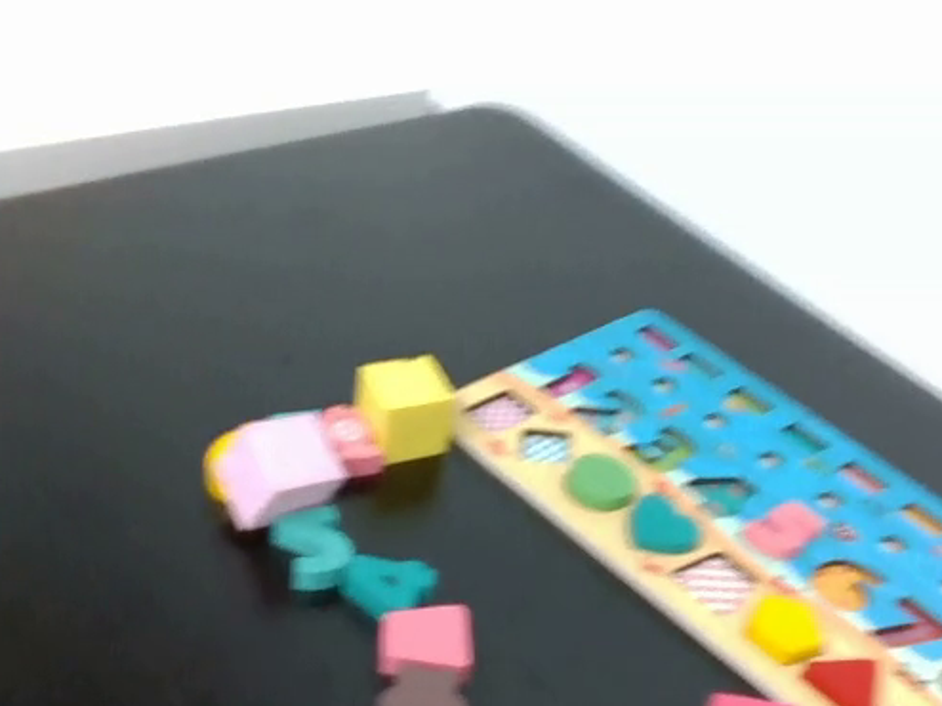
| the pentagon width, estimated (centimetres) | 3.2 |
| depth reading for the pentagon (centimetres) | 49.3 |
